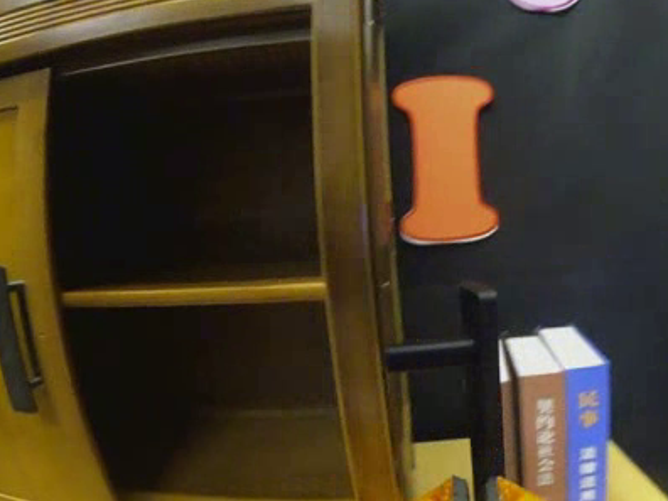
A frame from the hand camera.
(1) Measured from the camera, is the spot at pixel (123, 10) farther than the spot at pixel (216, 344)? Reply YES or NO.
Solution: NO
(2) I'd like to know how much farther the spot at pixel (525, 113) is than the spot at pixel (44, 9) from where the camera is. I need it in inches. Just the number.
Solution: 20.7
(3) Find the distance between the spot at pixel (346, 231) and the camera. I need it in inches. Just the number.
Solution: 12.0
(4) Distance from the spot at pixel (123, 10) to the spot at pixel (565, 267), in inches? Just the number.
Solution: 31.8
